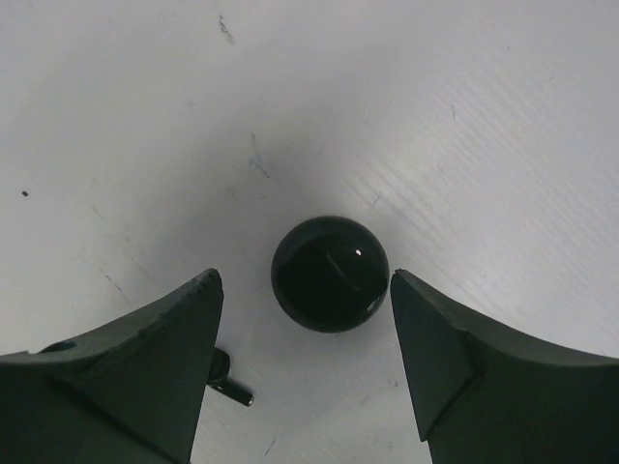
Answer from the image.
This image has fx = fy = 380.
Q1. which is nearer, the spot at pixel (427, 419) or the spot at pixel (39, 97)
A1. the spot at pixel (427, 419)

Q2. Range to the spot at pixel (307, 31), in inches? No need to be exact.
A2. 6 inches

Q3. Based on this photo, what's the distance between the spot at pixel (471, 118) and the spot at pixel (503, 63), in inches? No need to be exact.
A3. 1 inch

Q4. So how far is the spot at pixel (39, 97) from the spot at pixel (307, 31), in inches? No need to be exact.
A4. 5 inches

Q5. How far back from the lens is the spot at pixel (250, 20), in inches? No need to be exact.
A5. 6 inches

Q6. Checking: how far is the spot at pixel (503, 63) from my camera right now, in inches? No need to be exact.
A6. 6 inches

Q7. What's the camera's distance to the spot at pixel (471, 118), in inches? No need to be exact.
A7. 6 inches

